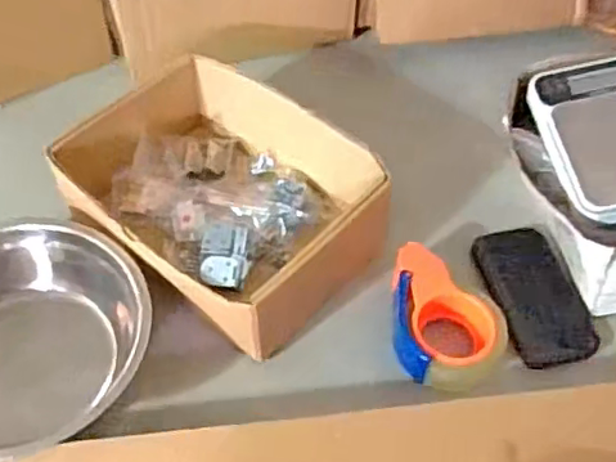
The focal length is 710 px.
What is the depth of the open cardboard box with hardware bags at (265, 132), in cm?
76.5
